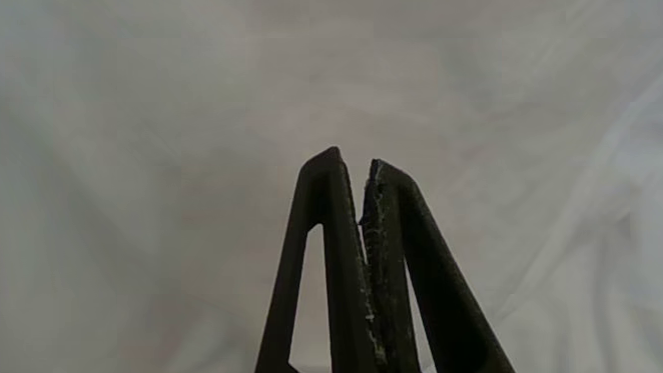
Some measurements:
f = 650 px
distance from camera to the point at x=79, y=127 (mm) = 213
dist the point at x=236, y=245 to the point at x=120, y=240 (mm) = 37
the point at x=240, y=258 depth (mm) = 212
spatial distance the point at x=144, y=89 to the point at x=172, y=125 (mm) = 15
the point at x=120, y=240 z distance from camera (mm) = 205
the point at x=144, y=89 distance from viewpoint (mm) = 215
the point at x=172, y=125 camera range (mm) = 214
